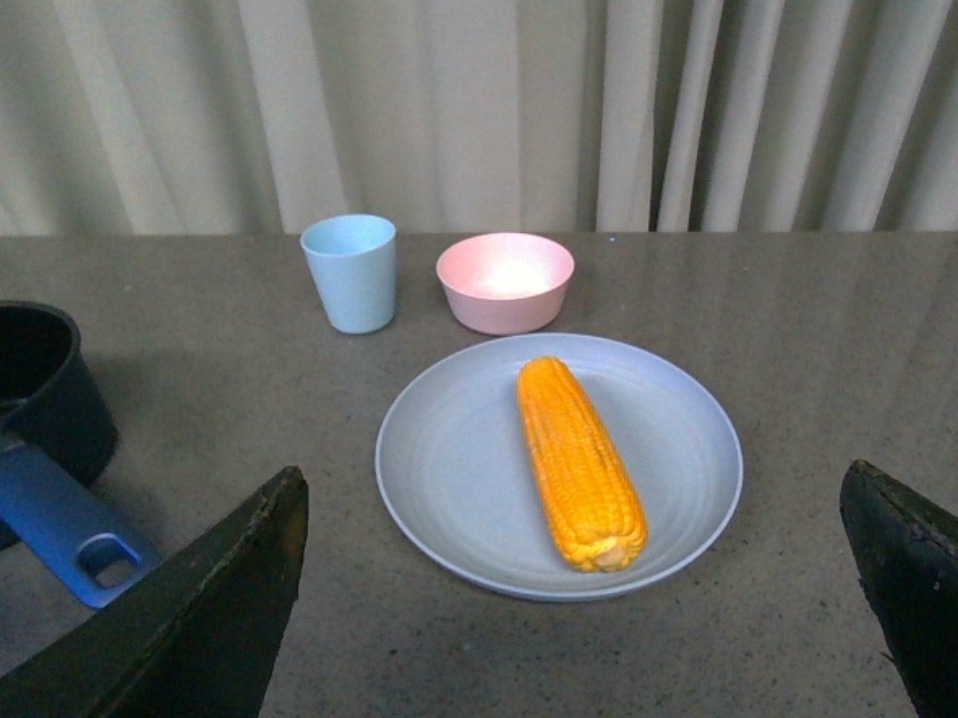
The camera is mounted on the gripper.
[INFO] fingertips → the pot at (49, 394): 37 centimeters
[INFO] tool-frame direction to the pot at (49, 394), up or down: down
